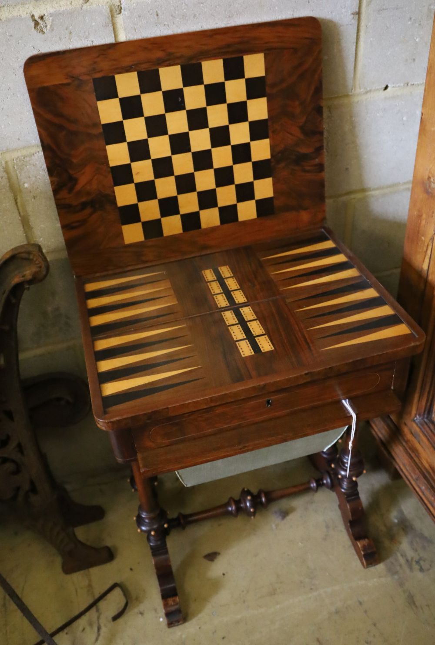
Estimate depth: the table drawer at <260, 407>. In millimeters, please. around 1512 mm
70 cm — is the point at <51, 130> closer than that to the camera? no
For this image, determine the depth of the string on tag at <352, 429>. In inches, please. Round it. around 65 in
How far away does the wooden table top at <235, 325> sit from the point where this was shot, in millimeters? around 1567 mm
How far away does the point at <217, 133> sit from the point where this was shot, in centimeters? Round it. around 168 cm
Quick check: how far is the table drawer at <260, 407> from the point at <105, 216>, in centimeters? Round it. around 49 cm
